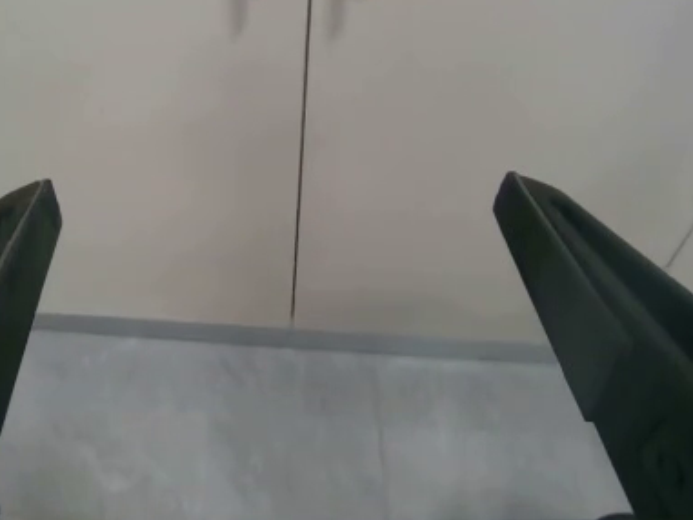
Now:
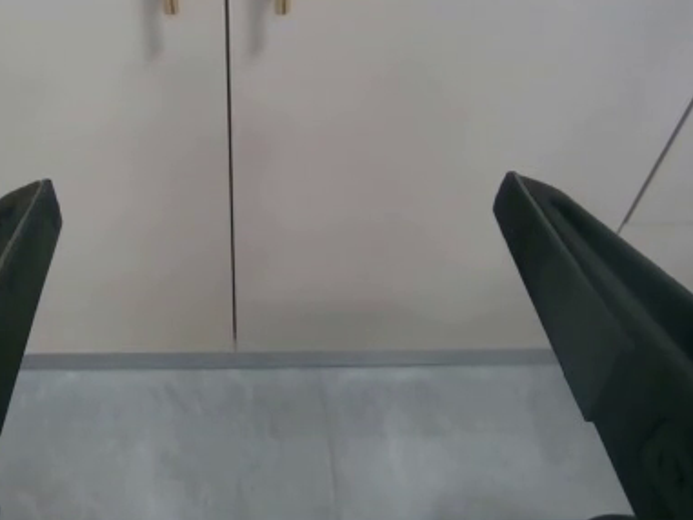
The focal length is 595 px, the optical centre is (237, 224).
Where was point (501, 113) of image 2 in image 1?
[572, 102]
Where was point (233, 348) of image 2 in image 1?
[290, 325]
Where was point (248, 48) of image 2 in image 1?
[328, 28]
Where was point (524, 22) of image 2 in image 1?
[601, 12]
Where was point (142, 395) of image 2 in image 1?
[198, 366]
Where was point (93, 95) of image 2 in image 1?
[179, 69]
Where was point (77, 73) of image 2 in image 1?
[166, 47]
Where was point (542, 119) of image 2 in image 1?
[614, 110]
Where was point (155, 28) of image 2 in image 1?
[242, 5]
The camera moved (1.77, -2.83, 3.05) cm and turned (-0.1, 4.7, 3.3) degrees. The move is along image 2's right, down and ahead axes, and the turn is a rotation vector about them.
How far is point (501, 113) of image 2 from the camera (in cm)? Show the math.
Same point in image 1: (572, 102)
Lens distortion: small
Without the rotation = (572, 102) rotated by (0.1, -4.7, -3.3) degrees = (503, 89)
Disparity in y = 89 - 113 = -24 px
Pixels from centre = 89 - 224 = -135 px
Depth = (focal length * move down - pixels from centre * move ahead) / disparity = (595 * (-2.83) - (-135) * 3.05) / (-24) = (-1683.85 - (-411.75)) / (-24) = -1272.1 / (-24) = 53.0 cm
